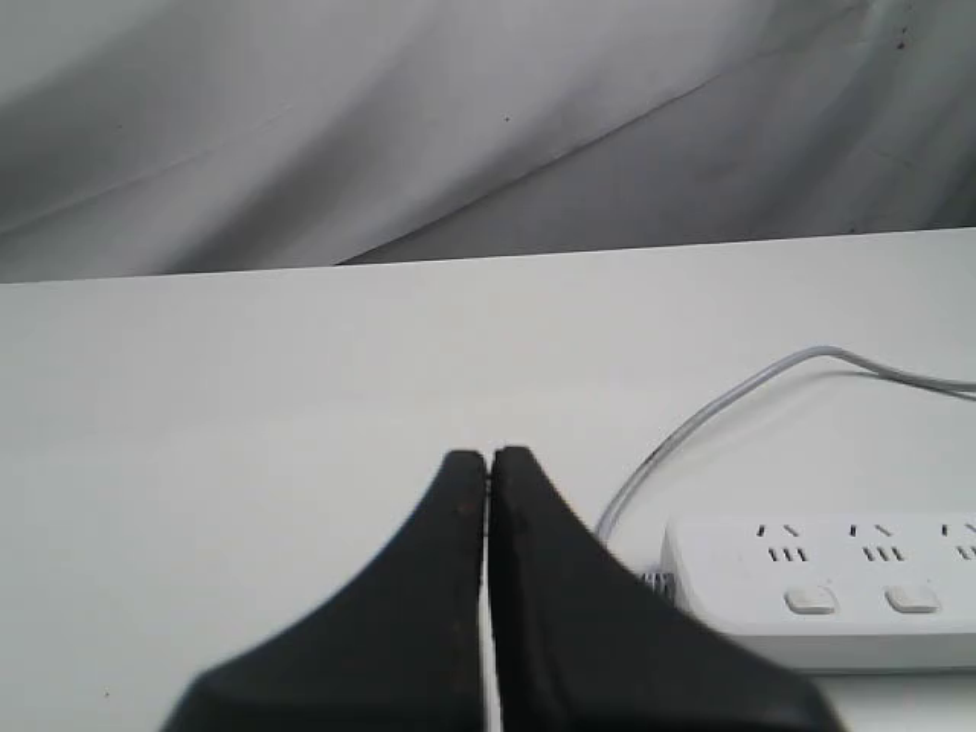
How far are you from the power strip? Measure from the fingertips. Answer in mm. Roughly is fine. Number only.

246

